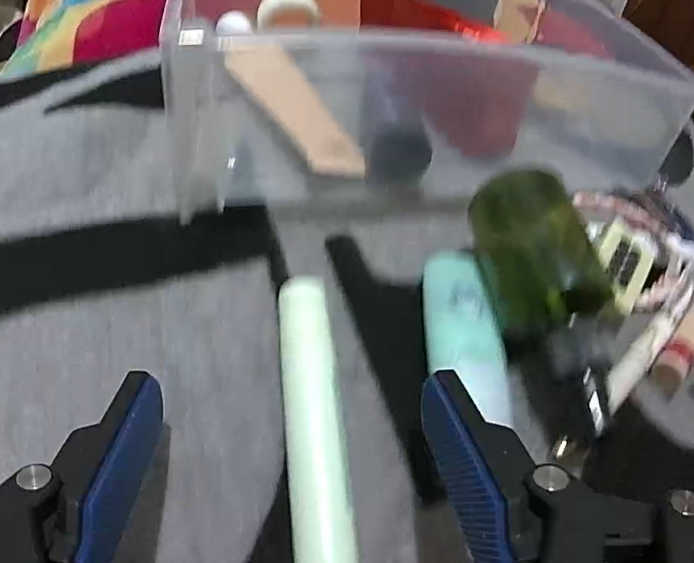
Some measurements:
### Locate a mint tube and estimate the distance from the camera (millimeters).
column 463, row 331, 151 millimetres

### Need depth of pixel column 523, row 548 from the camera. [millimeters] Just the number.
66

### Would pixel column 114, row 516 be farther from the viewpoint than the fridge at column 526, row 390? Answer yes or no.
No fridge in view.

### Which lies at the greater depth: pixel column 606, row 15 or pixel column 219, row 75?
pixel column 606, row 15

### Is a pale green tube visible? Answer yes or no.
Yes.

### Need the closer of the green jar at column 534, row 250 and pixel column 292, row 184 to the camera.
green jar at column 534, row 250

